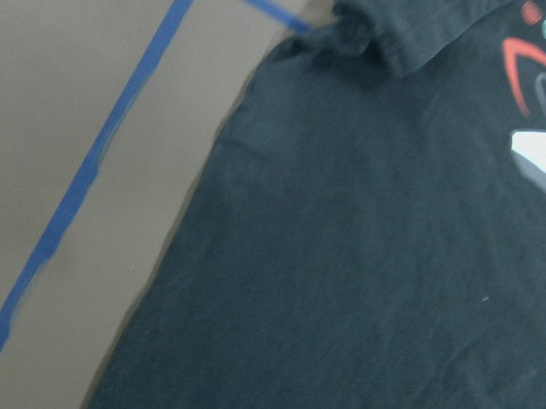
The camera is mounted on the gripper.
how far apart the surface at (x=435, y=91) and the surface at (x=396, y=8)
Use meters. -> 0.070 meters
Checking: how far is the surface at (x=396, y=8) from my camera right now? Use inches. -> 11.4 inches
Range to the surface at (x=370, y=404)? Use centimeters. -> 28.4 centimeters
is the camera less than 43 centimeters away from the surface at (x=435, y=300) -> Yes
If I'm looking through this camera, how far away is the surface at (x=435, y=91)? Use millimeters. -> 327 millimeters
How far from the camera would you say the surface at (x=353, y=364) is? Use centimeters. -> 28.3 centimeters
